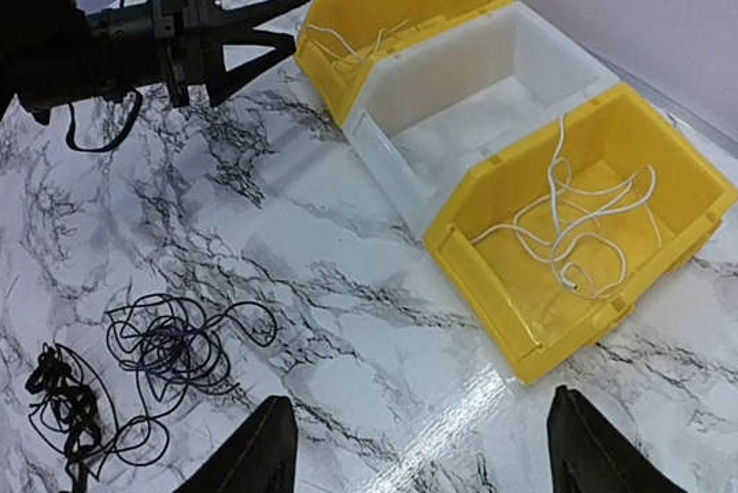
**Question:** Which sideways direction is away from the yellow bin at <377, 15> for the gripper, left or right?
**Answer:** Right

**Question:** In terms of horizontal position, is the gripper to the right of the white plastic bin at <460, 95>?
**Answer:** No

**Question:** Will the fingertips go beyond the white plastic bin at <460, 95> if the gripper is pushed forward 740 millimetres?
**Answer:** Yes

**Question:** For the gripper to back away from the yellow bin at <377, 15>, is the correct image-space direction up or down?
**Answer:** Down

